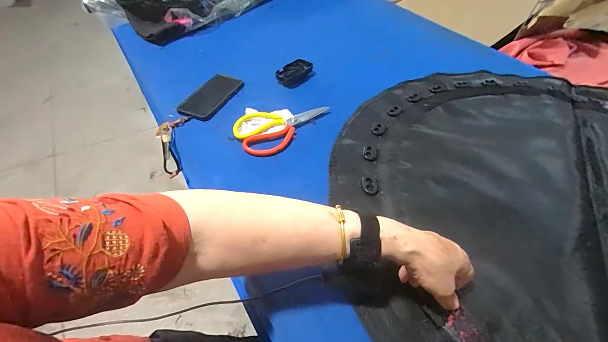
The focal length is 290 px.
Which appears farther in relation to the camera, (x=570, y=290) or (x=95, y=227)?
(x=570, y=290)

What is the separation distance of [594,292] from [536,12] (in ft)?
4.473

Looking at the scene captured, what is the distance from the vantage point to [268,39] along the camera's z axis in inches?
41.64

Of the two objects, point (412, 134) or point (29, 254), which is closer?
point (29, 254)

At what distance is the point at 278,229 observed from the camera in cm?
28.4

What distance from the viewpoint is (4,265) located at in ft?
0.563

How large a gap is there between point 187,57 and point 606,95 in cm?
120.3

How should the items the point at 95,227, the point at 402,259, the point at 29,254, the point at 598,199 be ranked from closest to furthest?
the point at 29,254 < the point at 95,227 < the point at 402,259 < the point at 598,199

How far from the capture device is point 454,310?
1.186ft

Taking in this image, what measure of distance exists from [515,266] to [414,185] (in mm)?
181

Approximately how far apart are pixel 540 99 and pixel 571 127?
0.408ft

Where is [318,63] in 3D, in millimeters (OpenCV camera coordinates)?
(56, -428, 1142)

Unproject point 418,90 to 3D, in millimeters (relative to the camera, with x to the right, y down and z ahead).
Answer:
(290, -203, 723)

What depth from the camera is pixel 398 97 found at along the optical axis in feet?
2.292

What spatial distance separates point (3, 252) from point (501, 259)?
54.0cm

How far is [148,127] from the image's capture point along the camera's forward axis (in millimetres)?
1782

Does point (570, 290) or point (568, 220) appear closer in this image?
point (570, 290)

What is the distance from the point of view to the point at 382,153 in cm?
55.8

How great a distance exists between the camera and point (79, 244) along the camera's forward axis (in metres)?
0.203

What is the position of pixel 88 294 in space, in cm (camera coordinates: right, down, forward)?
(-15.8, 9.1, 21.0)

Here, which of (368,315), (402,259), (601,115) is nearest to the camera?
(402,259)

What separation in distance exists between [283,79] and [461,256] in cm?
53.9

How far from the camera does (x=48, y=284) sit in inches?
7.48
